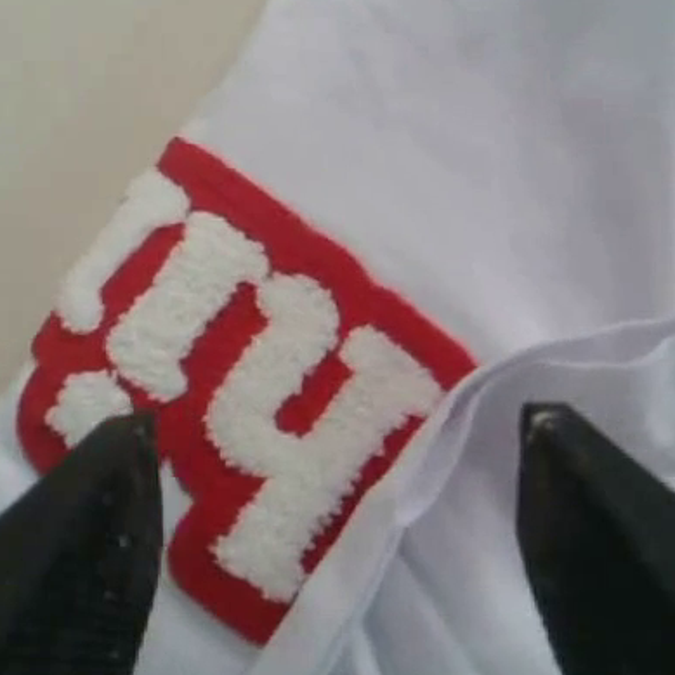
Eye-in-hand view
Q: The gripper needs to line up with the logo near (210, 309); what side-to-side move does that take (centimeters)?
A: left by 2.9 cm
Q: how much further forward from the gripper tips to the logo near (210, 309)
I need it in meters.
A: 0.082 m
